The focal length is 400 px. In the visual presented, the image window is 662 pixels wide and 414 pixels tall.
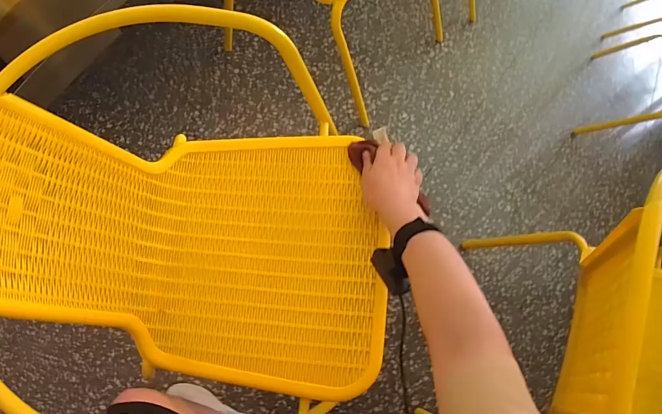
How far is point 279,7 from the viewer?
4.244 feet

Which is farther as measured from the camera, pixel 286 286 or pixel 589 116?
pixel 589 116

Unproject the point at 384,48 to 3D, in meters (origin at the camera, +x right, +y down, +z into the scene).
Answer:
(0.194, -0.534, 1.261)

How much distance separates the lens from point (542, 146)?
4.071 feet

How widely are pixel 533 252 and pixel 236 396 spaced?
98.2 cm

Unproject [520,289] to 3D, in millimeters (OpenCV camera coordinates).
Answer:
(588, 230, 1100)

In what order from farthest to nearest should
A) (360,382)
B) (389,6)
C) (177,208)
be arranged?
(389,6)
(177,208)
(360,382)

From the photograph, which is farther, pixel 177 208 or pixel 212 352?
pixel 177 208

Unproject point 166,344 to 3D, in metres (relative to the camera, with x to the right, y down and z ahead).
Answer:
(-0.262, 0.220, 0.574)

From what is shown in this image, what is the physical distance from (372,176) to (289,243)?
0.570ft

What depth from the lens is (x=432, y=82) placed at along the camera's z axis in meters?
1.243

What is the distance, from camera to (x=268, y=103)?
1.175 m

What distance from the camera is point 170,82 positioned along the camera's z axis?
1184 millimetres

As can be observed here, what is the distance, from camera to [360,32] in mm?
1277

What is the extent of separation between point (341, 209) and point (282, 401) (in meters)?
0.583

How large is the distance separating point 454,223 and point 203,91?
852 millimetres

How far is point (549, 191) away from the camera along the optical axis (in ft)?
3.947

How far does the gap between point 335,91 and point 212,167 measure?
2.127 feet

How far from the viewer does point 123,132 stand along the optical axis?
112.7cm

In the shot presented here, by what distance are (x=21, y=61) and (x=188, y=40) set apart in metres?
0.972

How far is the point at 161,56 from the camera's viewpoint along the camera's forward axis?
1221 mm

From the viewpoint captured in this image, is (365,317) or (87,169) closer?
(87,169)

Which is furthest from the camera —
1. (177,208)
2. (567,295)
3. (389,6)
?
(389,6)
